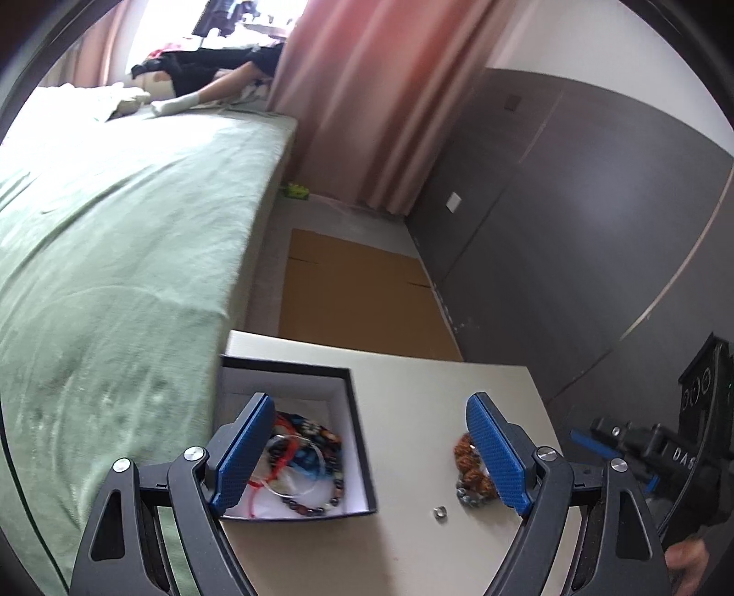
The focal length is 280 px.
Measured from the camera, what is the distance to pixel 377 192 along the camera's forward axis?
1.507m

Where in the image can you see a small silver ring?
[440,512]

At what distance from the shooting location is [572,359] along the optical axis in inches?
24.64

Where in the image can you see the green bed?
[114, 252]

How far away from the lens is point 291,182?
1.430 m

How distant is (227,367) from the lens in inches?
7.46

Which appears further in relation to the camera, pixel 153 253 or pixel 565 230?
pixel 565 230

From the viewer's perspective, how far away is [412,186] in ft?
4.935

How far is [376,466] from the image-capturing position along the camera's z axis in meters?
0.232

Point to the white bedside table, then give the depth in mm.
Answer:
(413,540), 189 mm

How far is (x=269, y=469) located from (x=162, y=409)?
10.5 centimetres

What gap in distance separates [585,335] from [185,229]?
2.982ft

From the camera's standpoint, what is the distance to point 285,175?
1.395m

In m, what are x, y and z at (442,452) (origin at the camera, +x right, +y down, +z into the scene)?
(0.076, 0.139, 0.265)

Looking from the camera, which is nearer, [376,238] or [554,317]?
[554,317]

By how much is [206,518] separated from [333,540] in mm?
176

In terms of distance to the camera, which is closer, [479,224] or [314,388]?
[314,388]

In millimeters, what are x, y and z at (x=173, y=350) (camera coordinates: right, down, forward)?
(-186, 31, 222)

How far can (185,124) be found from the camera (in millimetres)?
671

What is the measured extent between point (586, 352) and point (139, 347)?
2.914ft
